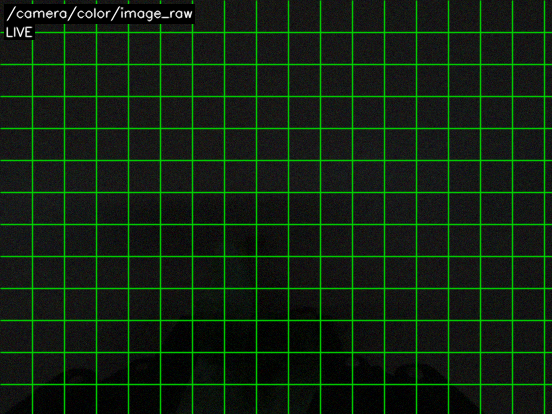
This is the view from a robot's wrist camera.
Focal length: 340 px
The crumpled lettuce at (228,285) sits 15.4 centimetres from the camera.
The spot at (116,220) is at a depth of 17.1 centimetres.
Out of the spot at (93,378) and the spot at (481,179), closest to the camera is the spot at (93,378).
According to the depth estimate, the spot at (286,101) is 16.5 centimetres from the camera.
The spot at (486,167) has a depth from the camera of 16.0 centimetres.
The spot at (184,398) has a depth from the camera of 15.0 centimetres.
